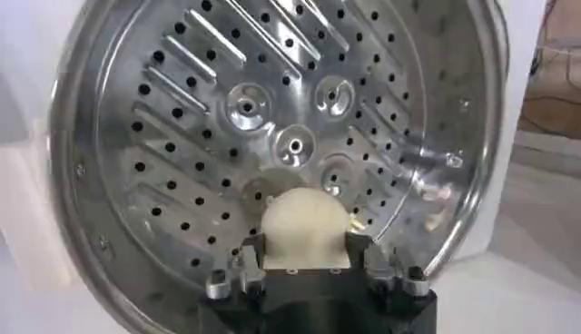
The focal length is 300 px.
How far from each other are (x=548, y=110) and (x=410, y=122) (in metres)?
1.295

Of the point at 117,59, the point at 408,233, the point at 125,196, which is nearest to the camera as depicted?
the point at 117,59

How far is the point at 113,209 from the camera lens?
0.191 m

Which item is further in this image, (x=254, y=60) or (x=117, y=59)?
(x=254, y=60)

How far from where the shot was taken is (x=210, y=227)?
23.7 cm

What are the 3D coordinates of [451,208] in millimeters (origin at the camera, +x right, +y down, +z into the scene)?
(138, 32, 255)

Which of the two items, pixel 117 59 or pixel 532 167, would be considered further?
pixel 532 167

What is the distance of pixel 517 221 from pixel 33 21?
107.7cm

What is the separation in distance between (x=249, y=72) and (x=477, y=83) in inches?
6.97

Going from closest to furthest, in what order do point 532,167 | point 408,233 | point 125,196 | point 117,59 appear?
point 117,59
point 125,196
point 408,233
point 532,167

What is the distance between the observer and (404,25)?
25.1 centimetres

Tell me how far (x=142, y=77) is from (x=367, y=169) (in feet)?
0.649

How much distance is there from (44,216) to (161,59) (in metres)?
0.111

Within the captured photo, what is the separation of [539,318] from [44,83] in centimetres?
73.5

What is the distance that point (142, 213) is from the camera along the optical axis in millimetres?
209

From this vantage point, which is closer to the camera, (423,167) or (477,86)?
(477,86)

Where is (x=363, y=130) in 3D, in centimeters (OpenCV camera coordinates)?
(6.4, -3.7, 26.6)

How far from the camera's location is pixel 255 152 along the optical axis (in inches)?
9.14

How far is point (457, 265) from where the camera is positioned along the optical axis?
0.610 metres

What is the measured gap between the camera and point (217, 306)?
0.375 feet

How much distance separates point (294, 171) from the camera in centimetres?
24.8

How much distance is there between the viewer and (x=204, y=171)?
0.222m

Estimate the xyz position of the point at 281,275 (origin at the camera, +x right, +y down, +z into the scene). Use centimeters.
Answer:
(-0.5, 4.6, 13.1)
